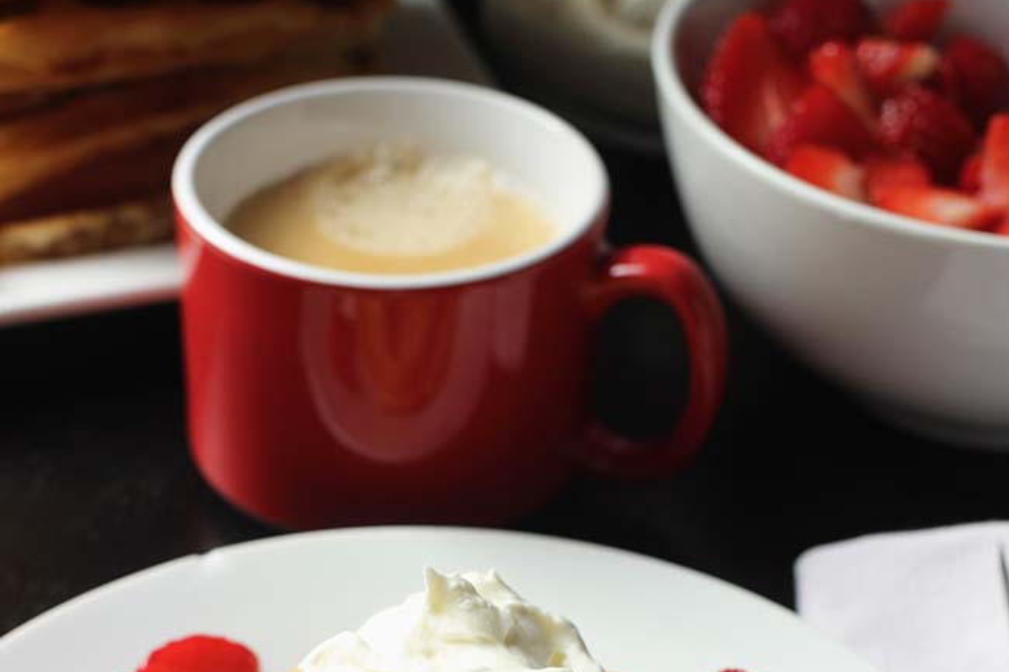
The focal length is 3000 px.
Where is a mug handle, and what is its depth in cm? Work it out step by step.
Location: (700, 357)
Opposite edges: (654, 475), (668, 245)
Apparent size = √((668 − 654)² + (475 − 245)²) = 230 px
Physical size ≈ 4.8 cm
Distance from the camera = focal length × physical size / apparent size = 3000 × 4.8 / 230 = 62.6 cm
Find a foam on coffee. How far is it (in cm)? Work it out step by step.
Location: (393, 213)
Opposite edges: (232, 216), (547, 216)
Apparent size = 547 − 232 = 315 px
Physical size ≈ 6.8 cm
Distance from the camera = focal length × physical size / apparent size = 3000 × 6.8 / 315 = 64.8 cm
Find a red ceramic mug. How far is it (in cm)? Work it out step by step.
Location: (415, 339)
Opposite edges: (183, 287), (721, 368)
Apparent size = √((721 − 183)² + (368 − 287)²) = 544 px
Physical size ≈ 11.3 cm
Distance from the camera = focal length × physical size / apparent size = 3000 × 11.3 / 544 = 62.3 cm
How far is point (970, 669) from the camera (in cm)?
59.7
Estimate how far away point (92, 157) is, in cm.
68.0
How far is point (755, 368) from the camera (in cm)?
71.5
